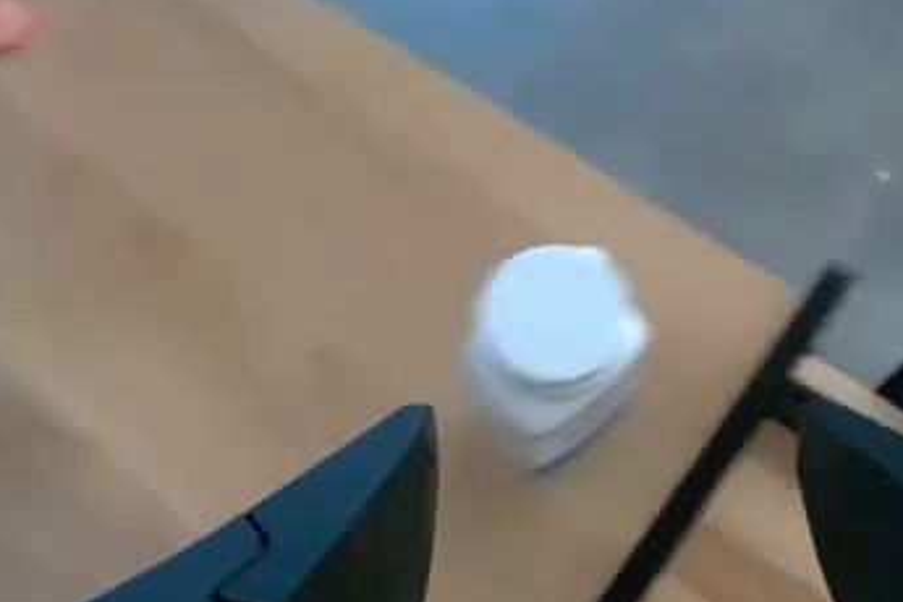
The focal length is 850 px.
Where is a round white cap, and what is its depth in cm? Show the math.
Position in the image: (553, 304)
Endpoints: (477, 316), (626, 316)
Size in the image = 626 - 477 = 149 px
Physical size ≈ 3.9 cm
Distance = focal length · physical size / size in the image = 850 · 3.9 / 149 = 22.2 cm
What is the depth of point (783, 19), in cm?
167.3
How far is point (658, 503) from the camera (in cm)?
28.3
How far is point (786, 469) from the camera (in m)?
0.440
